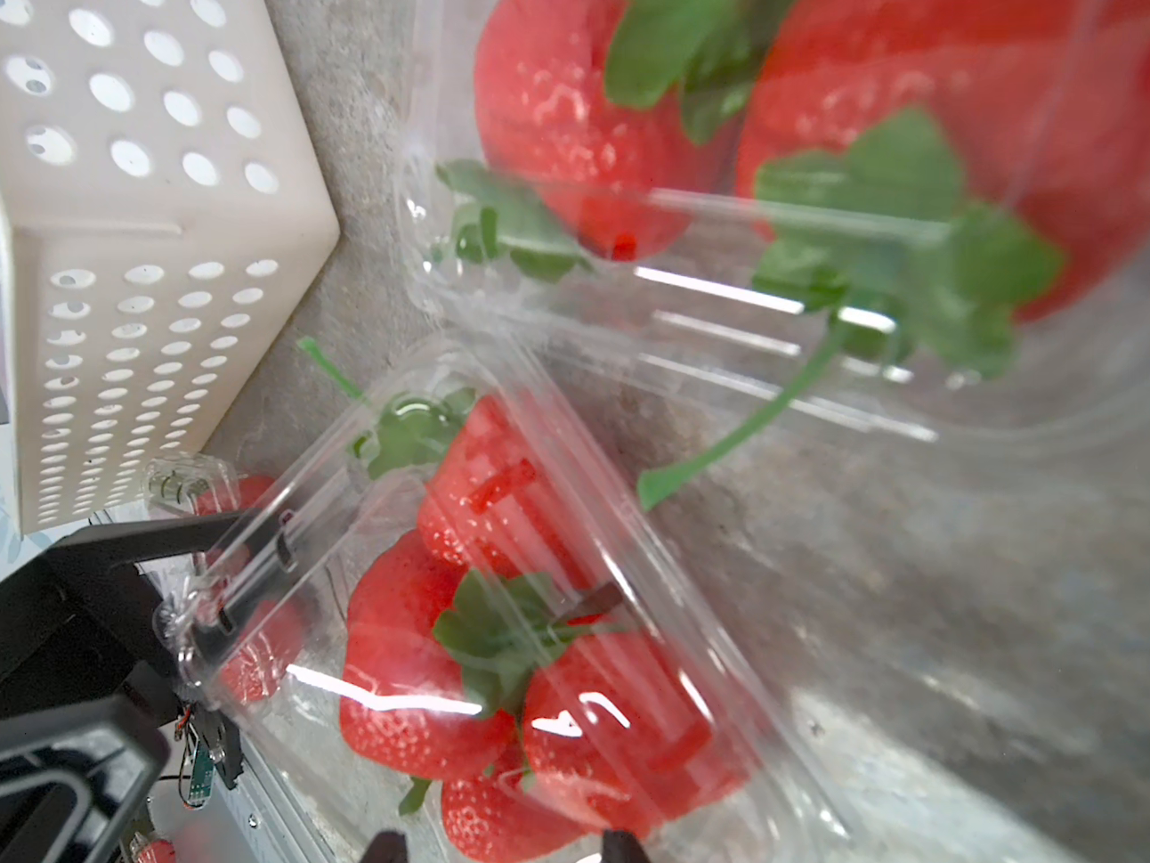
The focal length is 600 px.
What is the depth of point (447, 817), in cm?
12.4
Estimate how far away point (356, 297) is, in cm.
18.2
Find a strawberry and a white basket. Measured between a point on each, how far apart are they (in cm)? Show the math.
Strawberry: at (484, 813), depth ≈ 11.7 cm
White basket: at (104, 152), depth ≈ 13.6 cm
Gap across the image ≈ 15.8 cm
Depth gap = 13.6 - 11.7 = 1.9 cm
Total distance = √(gap across the image² + depth gap²) = √(15.8² + 1.9²) = 15.9 cm
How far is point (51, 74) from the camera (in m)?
0.131
